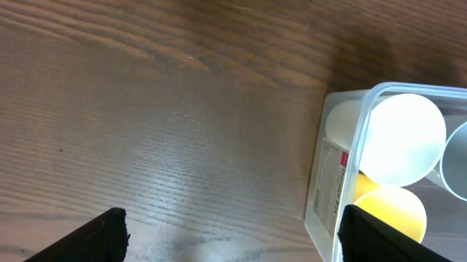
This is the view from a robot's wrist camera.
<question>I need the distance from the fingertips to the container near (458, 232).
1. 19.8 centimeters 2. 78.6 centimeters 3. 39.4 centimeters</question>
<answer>3</answer>
